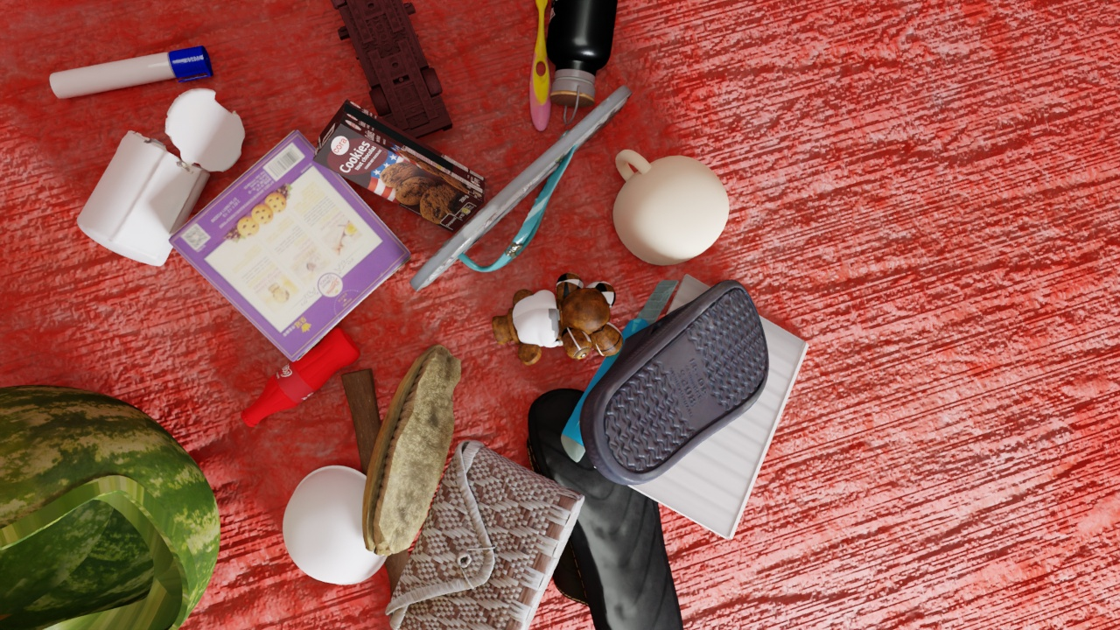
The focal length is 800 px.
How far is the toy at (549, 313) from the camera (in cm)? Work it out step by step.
Edge pixels: (492, 330), (621, 330)
Real size across the view ≈ 12.0 cm
Size in the image = 621 - 492 = 129 px
Depth = focal length * real size / size in the image = 800 * 12.0 / 129 = 74.4 cm
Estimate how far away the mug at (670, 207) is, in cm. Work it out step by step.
Edge pixels: (612, 210), (729, 210)
Real size across the view ≈ 10.7 cm
Size in the image = 729 - 612 = 117 px
Depth = focal length * real size / size in the image = 800 * 10.7 / 117 = 73.2 cm
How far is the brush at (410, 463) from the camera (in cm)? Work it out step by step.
Edge pixels: (440, 344), (380, 554)
Real size across the view ≈ 19.6 cm
Size in the image = sqrt((440 - 380)^2 + (554 - 344)^2) = 218 px
Depth = focal length * real size / size in the image = 800 * 19.6 / 218 = 71.9 cm
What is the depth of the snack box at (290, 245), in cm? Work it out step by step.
Edge pixels: (231, 184), (349, 312)
Real size across the view ≈ 15.4 cm
Size in the image = sqrt((349 - 231)^2 + (312 - 184)^2) = 174 px
Depth = focal length * real size / size in the image = 800 * 15.4 / 174 = 70.8 cm
